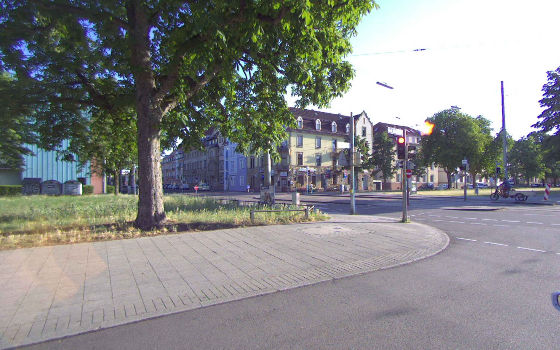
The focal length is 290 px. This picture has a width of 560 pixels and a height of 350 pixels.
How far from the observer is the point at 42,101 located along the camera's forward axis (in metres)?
9.40

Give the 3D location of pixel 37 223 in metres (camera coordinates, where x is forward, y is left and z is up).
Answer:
(8.12, 6.71, -1.28)

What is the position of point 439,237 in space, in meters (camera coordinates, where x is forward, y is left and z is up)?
(7.51, -4.14, -1.55)

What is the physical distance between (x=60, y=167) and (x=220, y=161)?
1669 inches

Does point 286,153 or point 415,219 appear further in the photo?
point 286,153

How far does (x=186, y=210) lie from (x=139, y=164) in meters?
4.53

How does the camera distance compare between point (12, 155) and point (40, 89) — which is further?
point (12, 155)

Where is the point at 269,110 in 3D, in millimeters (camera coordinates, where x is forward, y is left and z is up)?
(10495, 369, 2202)

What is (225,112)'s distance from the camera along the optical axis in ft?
39.7

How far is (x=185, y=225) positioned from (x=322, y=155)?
53.6 meters

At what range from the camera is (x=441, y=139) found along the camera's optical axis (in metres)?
57.6

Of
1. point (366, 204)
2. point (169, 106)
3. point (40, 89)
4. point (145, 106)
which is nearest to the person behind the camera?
point (145, 106)

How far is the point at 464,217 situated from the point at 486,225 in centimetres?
234

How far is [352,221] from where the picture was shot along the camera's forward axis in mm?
9566

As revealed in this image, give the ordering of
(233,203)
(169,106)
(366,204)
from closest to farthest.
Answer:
(169,106) < (233,203) < (366,204)

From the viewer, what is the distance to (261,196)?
1383 cm

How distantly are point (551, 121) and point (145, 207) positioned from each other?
38.5m

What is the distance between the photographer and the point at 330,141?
201ft

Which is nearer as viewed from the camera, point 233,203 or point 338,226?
point 338,226

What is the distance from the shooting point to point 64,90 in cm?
1123

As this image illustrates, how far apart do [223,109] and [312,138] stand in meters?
48.5

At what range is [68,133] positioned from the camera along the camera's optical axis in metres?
11.5

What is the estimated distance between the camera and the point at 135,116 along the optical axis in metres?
7.63
